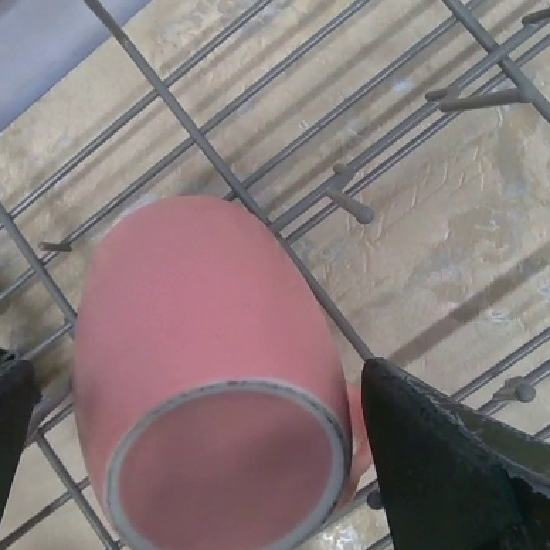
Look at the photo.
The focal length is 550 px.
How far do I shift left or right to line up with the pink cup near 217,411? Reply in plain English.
0.6 cm right to line up with the pink cup near 217,411.

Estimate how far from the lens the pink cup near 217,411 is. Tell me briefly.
Close to 11.4 cm.

